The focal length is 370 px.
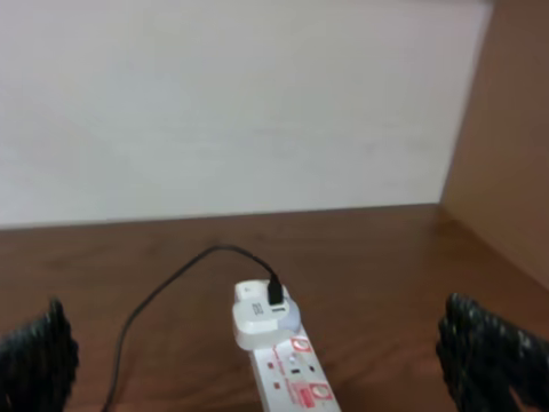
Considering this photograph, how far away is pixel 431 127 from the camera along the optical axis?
66.9cm

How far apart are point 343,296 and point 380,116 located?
31.5 centimetres

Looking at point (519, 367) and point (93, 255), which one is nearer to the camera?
point (519, 367)

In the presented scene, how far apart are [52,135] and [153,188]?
6.50 inches

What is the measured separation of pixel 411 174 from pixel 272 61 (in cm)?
34.0

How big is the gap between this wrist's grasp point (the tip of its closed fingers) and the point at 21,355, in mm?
51

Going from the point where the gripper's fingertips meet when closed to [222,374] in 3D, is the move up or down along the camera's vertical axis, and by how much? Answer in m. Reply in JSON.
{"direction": "down", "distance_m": 0.137}

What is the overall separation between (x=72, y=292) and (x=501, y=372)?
1.608ft

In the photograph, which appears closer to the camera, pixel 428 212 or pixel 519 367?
pixel 519 367

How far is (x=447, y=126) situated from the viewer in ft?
2.218

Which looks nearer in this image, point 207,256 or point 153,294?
point 153,294

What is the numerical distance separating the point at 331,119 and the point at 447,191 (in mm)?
285

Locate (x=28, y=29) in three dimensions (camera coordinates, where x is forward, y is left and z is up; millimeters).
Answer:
(446, 313, 225)

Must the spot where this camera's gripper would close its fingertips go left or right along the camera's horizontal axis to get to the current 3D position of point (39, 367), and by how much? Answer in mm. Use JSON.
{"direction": "left", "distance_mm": 46}

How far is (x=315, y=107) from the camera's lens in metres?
0.596

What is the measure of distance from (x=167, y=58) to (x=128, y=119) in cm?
10.5

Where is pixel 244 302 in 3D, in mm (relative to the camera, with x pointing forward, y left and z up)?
(387, 32, -101)

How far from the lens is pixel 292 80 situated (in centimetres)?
56.6

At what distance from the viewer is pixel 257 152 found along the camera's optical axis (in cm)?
60.9

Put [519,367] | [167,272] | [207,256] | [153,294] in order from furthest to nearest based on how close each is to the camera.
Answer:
[207,256], [167,272], [153,294], [519,367]

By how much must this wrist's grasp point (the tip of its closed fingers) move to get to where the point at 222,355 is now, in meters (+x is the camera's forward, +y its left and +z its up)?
(0.300, 0.050, -0.126)

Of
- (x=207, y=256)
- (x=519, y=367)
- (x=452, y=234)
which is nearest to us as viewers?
(x=519, y=367)

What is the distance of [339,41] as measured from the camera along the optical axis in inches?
21.88

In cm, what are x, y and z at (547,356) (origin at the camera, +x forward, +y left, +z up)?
(6.7, -4.7, -2.6)

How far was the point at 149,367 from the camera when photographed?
37.3cm

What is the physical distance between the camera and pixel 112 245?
542mm

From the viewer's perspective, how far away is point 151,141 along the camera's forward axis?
21.86 inches
